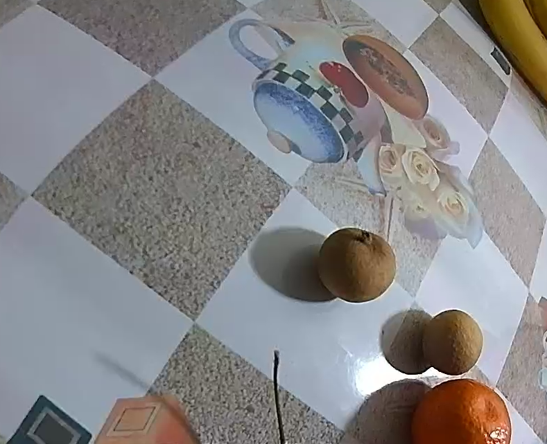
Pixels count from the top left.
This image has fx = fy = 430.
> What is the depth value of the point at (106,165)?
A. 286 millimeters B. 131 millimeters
B
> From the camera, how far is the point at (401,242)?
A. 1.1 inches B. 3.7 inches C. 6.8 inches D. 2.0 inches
C
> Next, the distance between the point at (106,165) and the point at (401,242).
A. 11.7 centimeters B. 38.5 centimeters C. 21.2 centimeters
A
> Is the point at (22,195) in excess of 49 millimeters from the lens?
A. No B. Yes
B
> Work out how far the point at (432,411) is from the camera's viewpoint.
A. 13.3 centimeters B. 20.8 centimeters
A
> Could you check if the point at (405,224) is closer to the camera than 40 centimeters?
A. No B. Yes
B
